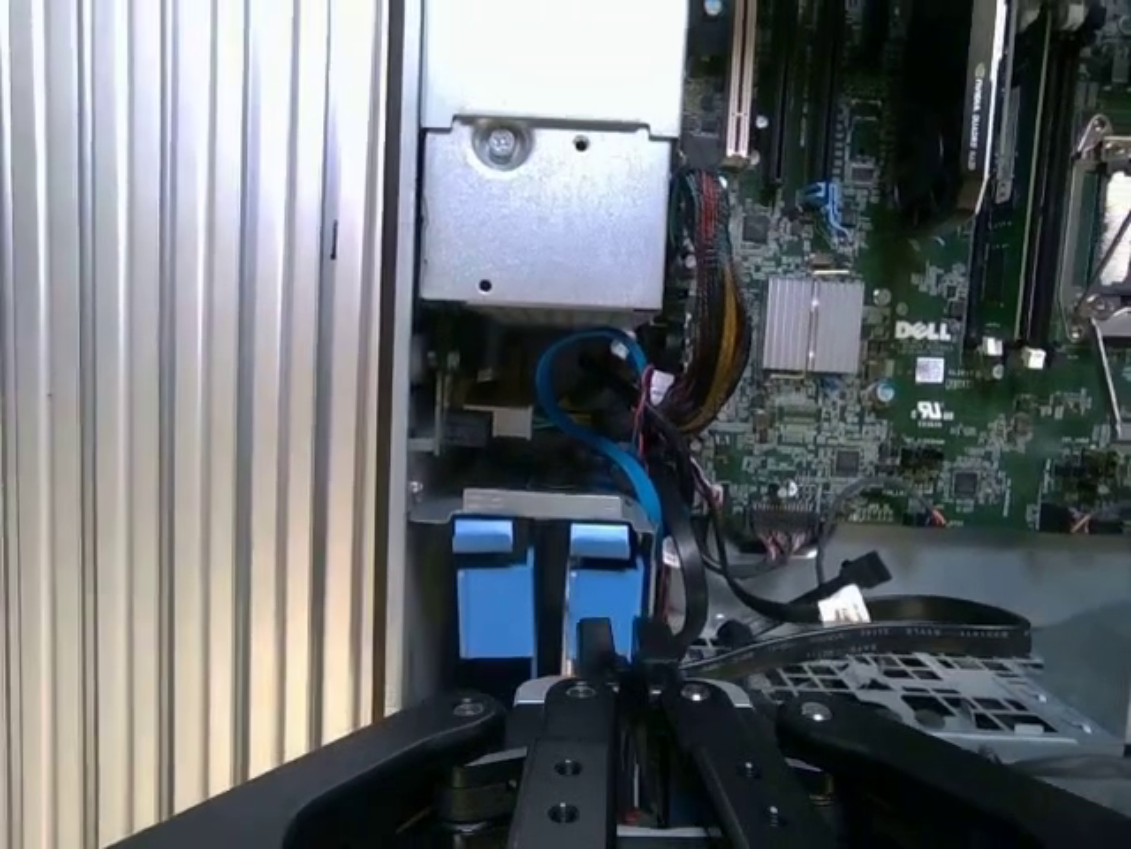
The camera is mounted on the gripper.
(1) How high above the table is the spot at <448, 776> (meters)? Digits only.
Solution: 0.253
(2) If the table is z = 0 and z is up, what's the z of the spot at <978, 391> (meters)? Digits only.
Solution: 0.033
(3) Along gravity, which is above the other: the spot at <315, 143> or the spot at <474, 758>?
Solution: spot at <474, 758>
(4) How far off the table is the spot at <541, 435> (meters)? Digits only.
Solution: 0.096
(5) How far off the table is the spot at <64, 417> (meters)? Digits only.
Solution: 0.000
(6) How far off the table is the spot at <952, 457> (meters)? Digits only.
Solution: 0.032
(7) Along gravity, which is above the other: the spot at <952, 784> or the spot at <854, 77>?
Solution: spot at <952, 784>
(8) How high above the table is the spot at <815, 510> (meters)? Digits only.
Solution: 0.030
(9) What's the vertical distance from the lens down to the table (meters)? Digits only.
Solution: 0.352
